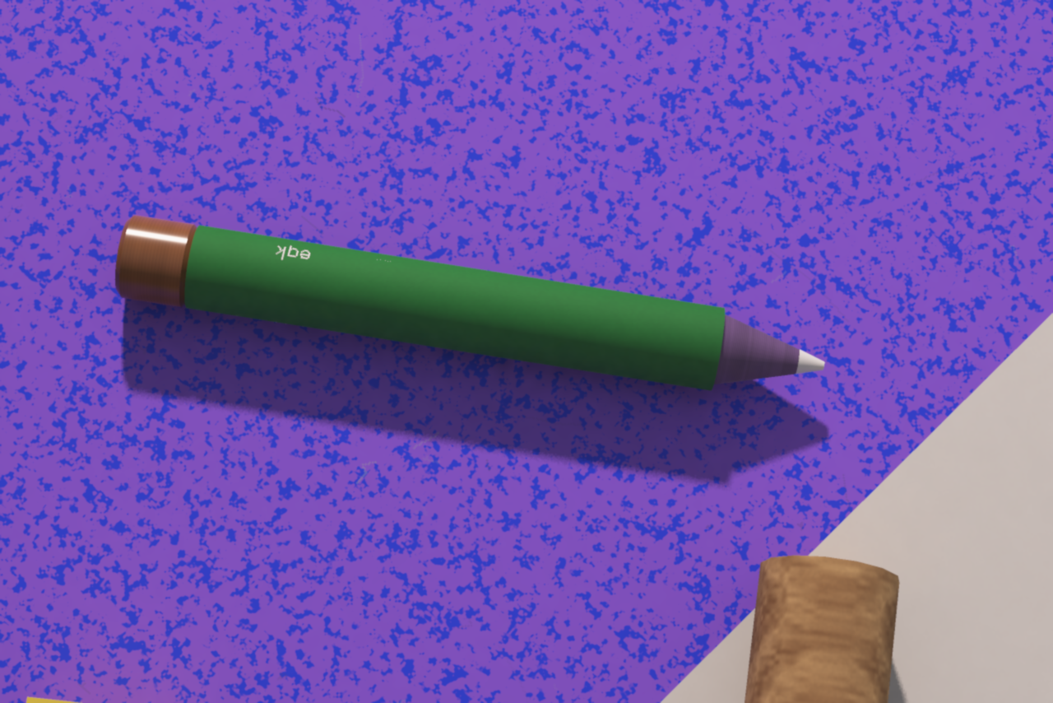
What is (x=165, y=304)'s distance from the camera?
1.435ft

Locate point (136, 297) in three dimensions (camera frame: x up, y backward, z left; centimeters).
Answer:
(1.0, -43.6, 7.2)

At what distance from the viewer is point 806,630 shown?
0.41m

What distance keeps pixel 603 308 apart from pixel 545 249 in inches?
0.96

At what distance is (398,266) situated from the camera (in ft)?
1.42

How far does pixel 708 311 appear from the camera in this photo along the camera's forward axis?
0.43 meters

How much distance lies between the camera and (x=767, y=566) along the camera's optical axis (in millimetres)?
418

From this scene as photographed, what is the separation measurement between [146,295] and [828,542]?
13.3 cm

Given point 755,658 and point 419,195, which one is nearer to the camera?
point 755,658

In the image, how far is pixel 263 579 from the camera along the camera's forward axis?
43.1cm

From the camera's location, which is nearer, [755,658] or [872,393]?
[755,658]

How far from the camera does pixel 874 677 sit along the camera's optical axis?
408 mm

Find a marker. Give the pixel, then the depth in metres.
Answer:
[445,306], 0.431 metres

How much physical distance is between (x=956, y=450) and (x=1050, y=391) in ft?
0.07

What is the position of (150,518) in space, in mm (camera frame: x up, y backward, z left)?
(-30, -433, 69)

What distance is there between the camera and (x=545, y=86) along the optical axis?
460 mm

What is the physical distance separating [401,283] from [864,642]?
0.344ft
